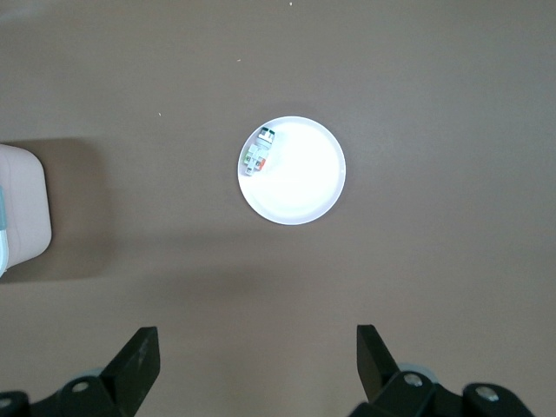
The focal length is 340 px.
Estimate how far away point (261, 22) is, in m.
0.572
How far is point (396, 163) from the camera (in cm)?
58.5
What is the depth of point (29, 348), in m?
0.634
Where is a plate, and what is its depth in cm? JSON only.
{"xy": [298, 186], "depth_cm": 59.2}
